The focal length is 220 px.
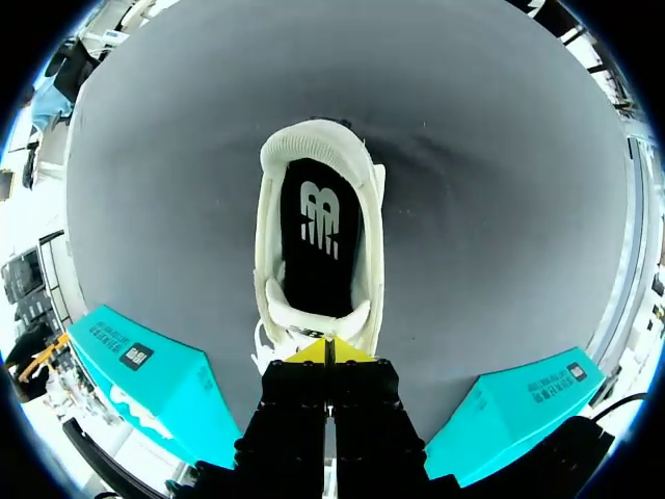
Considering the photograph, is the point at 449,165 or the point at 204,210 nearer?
the point at 449,165

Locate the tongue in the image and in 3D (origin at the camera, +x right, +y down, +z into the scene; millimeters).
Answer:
[282, 310], at (-27, 31, 117)

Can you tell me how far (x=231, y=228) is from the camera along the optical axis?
0.214 meters

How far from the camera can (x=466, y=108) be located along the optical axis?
15.5 cm

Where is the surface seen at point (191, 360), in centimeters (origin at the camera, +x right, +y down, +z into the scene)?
(-20.6, 15.5, 25.0)

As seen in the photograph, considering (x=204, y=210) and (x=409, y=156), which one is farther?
(x=204, y=210)

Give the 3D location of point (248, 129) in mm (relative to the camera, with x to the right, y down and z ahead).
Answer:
(-82, -126, 184)

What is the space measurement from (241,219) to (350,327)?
6.25 inches

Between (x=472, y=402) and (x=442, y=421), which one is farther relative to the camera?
(x=442, y=421)

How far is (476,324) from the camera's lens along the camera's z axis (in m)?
0.220

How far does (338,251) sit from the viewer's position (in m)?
0.170

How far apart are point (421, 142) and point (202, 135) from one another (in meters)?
0.230

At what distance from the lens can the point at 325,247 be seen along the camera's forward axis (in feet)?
0.560

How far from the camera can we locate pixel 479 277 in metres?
0.203

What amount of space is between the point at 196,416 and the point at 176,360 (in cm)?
9.5

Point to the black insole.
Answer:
(320, 251)

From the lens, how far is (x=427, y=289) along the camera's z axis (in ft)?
0.698

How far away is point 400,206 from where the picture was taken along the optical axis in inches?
7.59

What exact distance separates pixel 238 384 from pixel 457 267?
0.351 metres
